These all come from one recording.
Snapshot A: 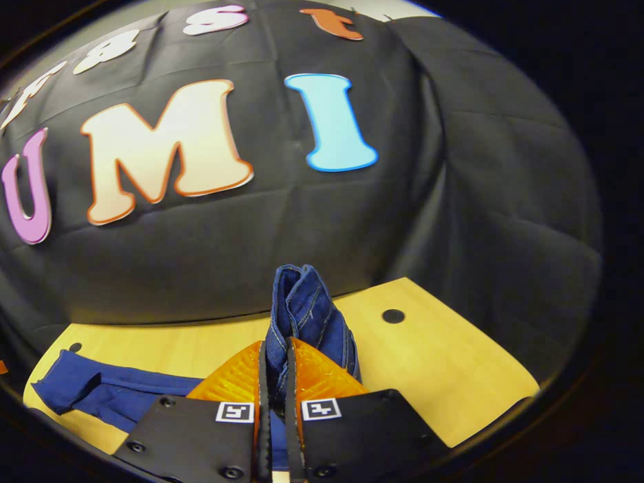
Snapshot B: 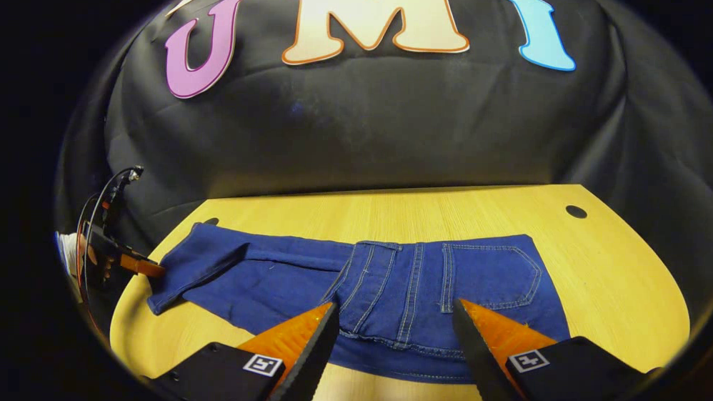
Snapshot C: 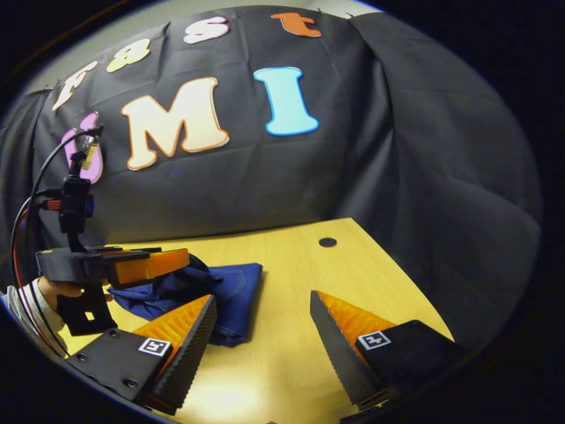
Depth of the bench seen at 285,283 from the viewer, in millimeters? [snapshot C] Its depth is about 398 millimetres.
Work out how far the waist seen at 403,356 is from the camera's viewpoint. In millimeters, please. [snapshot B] Around 167 millimetres.
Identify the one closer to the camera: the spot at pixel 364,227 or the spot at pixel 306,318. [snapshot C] Going with the spot at pixel 306,318.
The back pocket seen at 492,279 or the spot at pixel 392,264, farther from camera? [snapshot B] The spot at pixel 392,264.
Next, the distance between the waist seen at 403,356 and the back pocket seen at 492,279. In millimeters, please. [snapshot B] Straight line: 144 millimetres.
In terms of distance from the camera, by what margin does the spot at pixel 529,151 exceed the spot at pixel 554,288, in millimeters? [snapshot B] Around 231 millimetres, I think.
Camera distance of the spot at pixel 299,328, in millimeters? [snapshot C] It's roughly 273 millimetres from the lens.
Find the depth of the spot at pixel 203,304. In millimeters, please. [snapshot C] 115 millimetres from the camera.
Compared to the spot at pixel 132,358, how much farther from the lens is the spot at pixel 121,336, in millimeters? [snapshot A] Just about 60 millimetres.
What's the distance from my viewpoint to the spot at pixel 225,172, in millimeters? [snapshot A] 340 millimetres or so.
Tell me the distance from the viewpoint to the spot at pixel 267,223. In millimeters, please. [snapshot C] 651 millimetres from the camera.
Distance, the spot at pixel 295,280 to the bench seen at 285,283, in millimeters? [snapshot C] 25 millimetres
